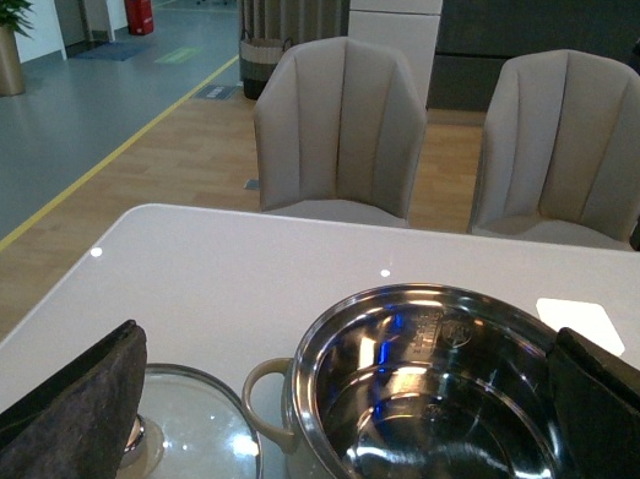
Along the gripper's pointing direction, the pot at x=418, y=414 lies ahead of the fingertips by 22.5 centimeters.
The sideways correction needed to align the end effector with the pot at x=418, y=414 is 10.0 centimeters right.
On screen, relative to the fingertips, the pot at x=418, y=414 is lower.
